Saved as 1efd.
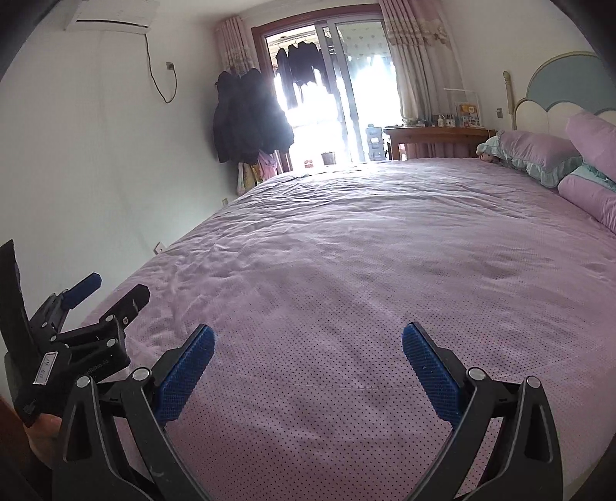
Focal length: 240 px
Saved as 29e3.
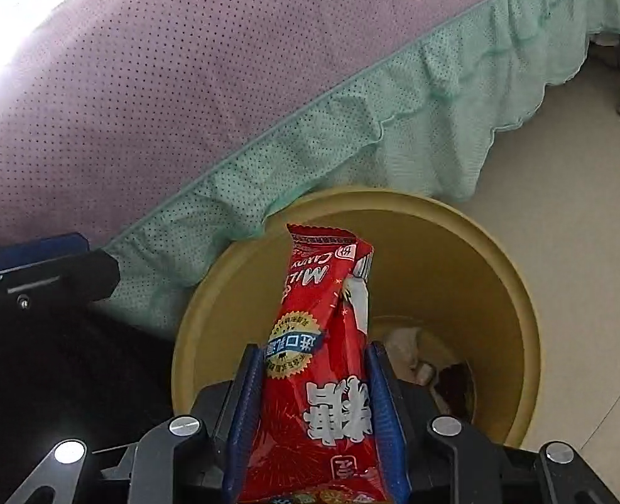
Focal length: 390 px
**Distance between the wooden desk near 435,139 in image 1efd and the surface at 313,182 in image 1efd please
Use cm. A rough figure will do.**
145

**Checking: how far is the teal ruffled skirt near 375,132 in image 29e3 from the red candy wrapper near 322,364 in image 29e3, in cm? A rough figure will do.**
27

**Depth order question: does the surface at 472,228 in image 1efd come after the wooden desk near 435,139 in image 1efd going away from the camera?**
Nope.

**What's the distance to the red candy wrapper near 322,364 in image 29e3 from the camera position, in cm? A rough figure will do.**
11

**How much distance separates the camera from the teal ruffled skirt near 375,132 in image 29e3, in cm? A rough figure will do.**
33

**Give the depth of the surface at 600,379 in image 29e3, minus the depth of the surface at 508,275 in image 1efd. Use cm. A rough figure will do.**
14

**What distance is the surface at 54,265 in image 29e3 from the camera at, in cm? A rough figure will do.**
12

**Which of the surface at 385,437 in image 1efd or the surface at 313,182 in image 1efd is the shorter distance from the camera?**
surface at 385,437 in image 1efd

